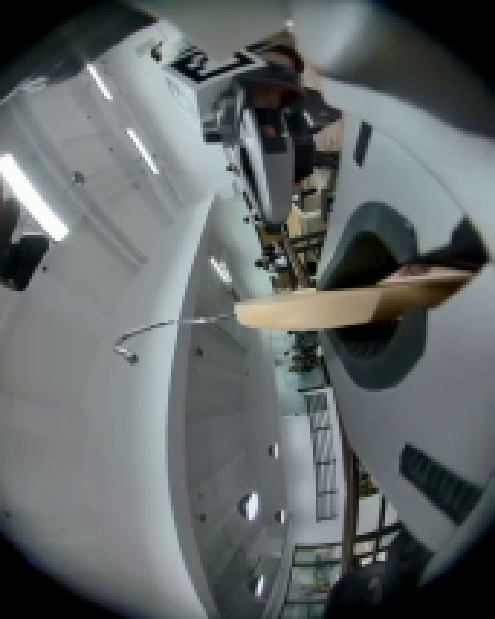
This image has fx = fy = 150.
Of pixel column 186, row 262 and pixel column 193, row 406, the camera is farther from pixel column 193, row 406.
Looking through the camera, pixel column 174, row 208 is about 3.44 m away.
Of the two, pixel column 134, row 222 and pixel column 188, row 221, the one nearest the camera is pixel column 134, row 222.
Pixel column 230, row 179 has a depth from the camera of 3.39 m.
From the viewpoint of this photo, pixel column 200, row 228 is 2.37 m away.
